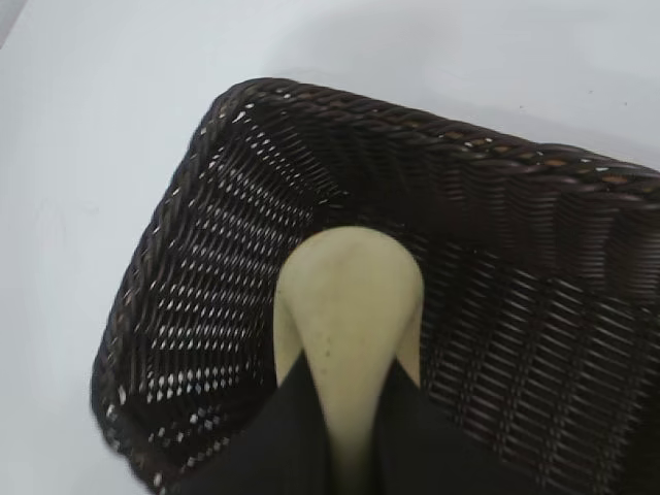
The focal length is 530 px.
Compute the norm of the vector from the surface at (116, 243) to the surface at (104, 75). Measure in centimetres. 17.0 centimetres
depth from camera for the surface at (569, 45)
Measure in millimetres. 322 millimetres
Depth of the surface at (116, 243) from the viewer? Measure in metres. 0.409 metres
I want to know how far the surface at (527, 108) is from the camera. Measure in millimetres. 318 millimetres
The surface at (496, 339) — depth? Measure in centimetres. 27.2 centimetres
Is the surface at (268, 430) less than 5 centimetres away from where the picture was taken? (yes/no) no
